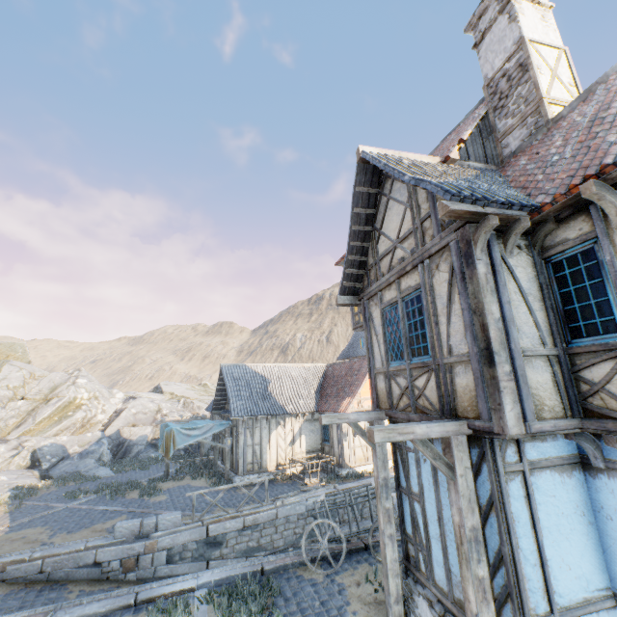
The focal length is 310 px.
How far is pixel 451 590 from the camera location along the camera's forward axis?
5172 millimetres

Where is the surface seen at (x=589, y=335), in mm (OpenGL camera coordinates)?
(3736, -352, -4102)

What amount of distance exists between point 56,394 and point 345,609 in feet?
93.5

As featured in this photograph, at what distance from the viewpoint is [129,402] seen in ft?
95.0

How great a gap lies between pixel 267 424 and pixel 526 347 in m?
15.6

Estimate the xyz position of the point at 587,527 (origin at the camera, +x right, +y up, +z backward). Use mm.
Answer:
(4043, -3177, -4469)

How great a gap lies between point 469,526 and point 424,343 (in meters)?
2.76

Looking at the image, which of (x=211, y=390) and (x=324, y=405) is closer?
(x=324, y=405)

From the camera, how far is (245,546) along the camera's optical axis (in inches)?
466

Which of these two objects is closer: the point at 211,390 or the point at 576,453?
the point at 576,453

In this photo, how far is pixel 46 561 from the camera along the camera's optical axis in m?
9.51

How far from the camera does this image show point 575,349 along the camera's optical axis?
4246 millimetres

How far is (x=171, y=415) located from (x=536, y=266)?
31658 mm

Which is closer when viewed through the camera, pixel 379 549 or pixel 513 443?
pixel 513 443

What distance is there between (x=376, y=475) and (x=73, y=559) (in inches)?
405

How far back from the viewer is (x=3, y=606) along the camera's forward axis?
26.6 feet

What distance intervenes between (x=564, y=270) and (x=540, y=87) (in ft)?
17.3

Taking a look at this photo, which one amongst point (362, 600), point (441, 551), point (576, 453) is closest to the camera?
point (576, 453)

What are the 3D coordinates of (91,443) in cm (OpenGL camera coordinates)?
(-1589, -990, -2255)

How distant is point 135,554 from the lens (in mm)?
10219

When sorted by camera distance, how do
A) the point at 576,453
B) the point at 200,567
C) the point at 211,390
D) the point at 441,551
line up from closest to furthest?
the point at 576,453 < the point at 441,551 < the point at 200,567 < the point at 211,390

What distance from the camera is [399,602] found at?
6.11 metres

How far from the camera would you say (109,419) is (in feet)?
88.5
